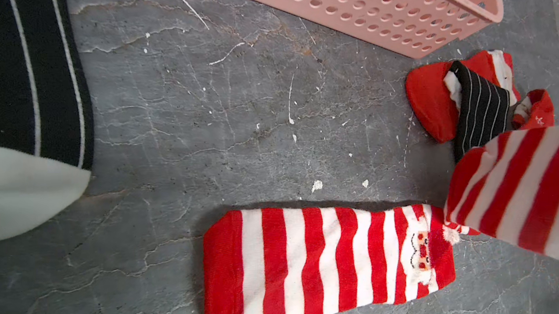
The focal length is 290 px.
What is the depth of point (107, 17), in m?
0.169
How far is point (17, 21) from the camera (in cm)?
14.2
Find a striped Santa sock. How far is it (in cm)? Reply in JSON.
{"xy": [295, 267], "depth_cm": 20.4}
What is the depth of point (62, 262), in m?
0.146
